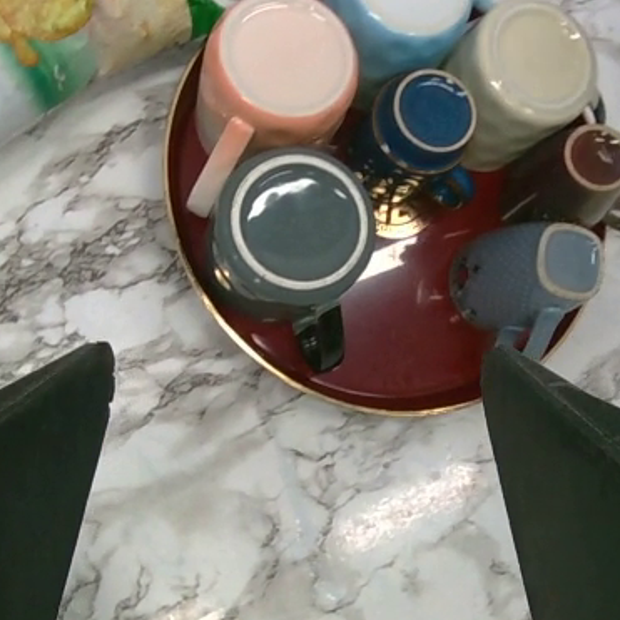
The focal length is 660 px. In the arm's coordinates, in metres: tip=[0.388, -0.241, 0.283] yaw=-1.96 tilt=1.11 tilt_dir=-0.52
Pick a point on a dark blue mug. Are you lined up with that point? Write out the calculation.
Dark blue mug: pixel (406, 149)
Going straight down, the gripper lands at: (204, 400)
Offset right in the image: about 0.099 m
Offset up in the image: about 0.137 m
Image right, in the arm's axes = (cos(yaw), sin(yaw)) = (cos(-1.96), sin(-1.96)) = (-0.379, -0.925)
Image up, in the arm's axes = (-sin(yaw), cos(yaw)) = (0.925, -0.379)
Move = offset right * image right + offset up * image up = 0.099 * (-0.379, -0.925) + 0.137 * (0.925, -0.379) = (0.089, -0.143) m
Target = tip + move = (0.388, -0.241) + (0.089, -0.143) = (0.477, -0.384) m
Distance to move = sqrt(0.089^2 + (-0.143)^2) = 0.168 m
Lined up (within 0.02 m)? 0.168 >= 0.02, so no
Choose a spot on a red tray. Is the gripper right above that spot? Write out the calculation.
Red tray: pixel (413, 355)
Going straight down, the gripper lands at: (204, 400)
Offset right in the image: about 0.132 m
Offset up in the image: about 0.031 m
Image right, in the arm's axes = (cos(yaw), sin(yaw)) = (cos(-1.96), sin(-1.96)) = (-0.379, -0.925)
Image up, in the arm's axes = (-sin(yaw), cos(yaw)) = (0.925, -0.379)
Move = offset right * image right + offset up * image up = 0.132 * (-0.379, -0.925) + 0.031 * (0.925, -0.379) = (-0.021, -0.134) m
Target = tip + move = (0.388, -0.241) + (-0.021, -0.134) = (0.367, -0.375) m
Distance to move = sqrt((-0.021)^2 + (-0.134)^2) = 0.136 m
Lined up (within 0.02 m)? 0.136 >= 0.02, so no
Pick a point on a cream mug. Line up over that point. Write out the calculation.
Cream mug: pixel (525, 62)
Going straight down, the gripper lands at: (204, 400)
Offset right in the image: about 0.171 m
Offset up in the image: about 0.195 m
Image right, in the arm's axes = (cos(yaw), sin(yaw)) = (cos(-1.96), sin(-1.96)) = (-0.379, -0.925)
Image up, in the arm's axes = (-sin(yaw), cos(yaw)) = (0.925, -0.379)
Move = offset right * image right + offset up * image up = 0.171 * (-0.379, -0.925) + 0.195 * (0.925, -0.379) = (0.116, -0.232) m
Target = tip + move = (0.388, -0.241) + (0.116, -0.232) = (0.504, -0.473) m
Distance to move = sqrt(0.116^2 + (-0.232)^2) = 0.259 m
Lined up before the move (within 0.02 m)? 0.259 >= 0.02, so no
